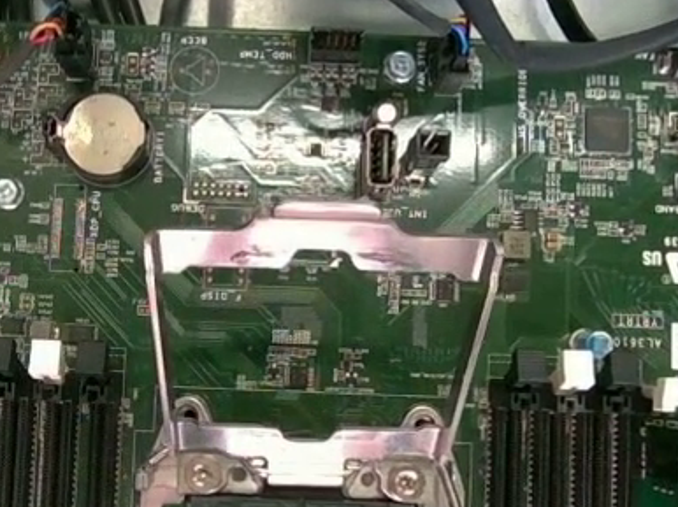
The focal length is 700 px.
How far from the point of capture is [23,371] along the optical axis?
148mm

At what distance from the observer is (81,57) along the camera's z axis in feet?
0.535

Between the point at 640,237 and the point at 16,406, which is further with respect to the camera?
the point at 640,237

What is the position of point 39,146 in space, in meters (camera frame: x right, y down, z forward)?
(-0.073, -0.026, 0.167)

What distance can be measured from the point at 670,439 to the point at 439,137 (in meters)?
0.083

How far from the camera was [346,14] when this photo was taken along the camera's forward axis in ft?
0.637

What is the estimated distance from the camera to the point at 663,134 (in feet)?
0.603

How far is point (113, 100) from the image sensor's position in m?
0.165

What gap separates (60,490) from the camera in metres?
0.151

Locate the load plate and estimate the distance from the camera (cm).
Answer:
(313, 248), 16.6 cm

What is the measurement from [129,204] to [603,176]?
0.381 feet

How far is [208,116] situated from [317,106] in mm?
27

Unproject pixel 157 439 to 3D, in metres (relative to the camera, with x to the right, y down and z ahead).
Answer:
(-0.042, 0.043, 0.157)

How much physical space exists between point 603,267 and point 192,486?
11.1 cm

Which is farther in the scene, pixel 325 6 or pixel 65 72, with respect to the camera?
pixel 325 6

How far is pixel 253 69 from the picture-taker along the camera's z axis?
17.5 cm

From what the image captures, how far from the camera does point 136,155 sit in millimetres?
163

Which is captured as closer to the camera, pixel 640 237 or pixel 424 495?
pixel 424 495
